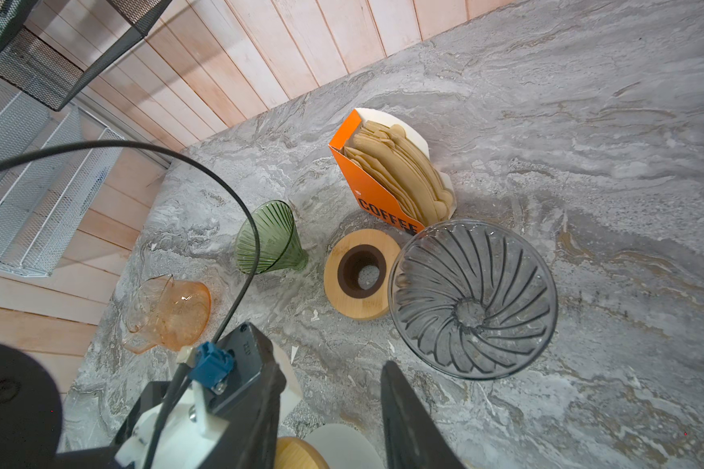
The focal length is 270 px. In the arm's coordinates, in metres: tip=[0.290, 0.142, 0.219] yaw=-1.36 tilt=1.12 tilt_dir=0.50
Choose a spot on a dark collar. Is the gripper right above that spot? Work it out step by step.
Dark collar: at (359, 274)
Spot straight below the gripper: (442, 395)
Offset right in the image ≈ -0.072 m
Offset up in the image ≈ 0.123 m
Image right, in the arm's axes = (cos(yaw), sin(yaw)) = (cos(-1.36), sin(-1.36)) = (0.209, -0.978)
Image up, in the arm's axes = (-sin(yaw), cos(yaw)) = (0.978, 0.209)
Move = offset right × image right + offset up × image up = -0.072 × (0.209, -0.978) + 0.123 × (0.978, 0.209) = (0.105, 0.096) m
Target = tip + move = (0.290, 0.142) + (0.105, 0.096) = (0.395, 0.238) m
Distance to move = √(0.105² + 0.096²) = 0.142 m
Lined up (within 0.02 m)? 0.142 ≥ 0.02, so no
